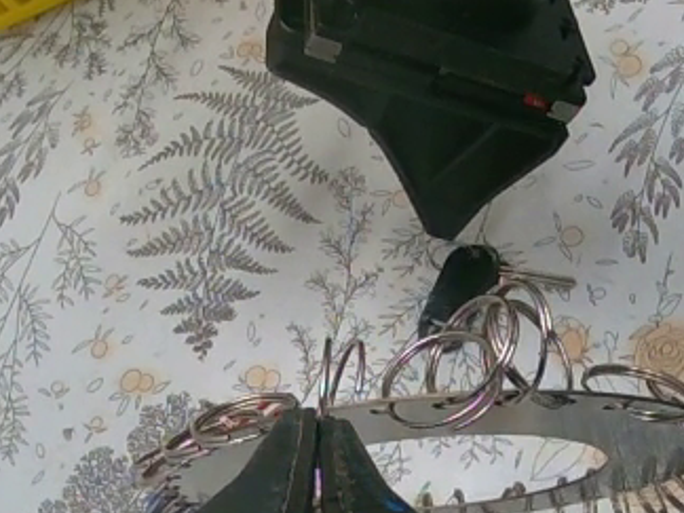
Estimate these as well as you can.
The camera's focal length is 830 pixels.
distance from camera to point [153, 131]?
16.9 inches

I need to know: is point [509, 45] over 4 inches from the camera?
yes

Please verify whether the lens is less than 28 inches from point [264, 288].
yes

Compute the depth difference, point [161, 28] minus point [355, 334].
3.8 inches

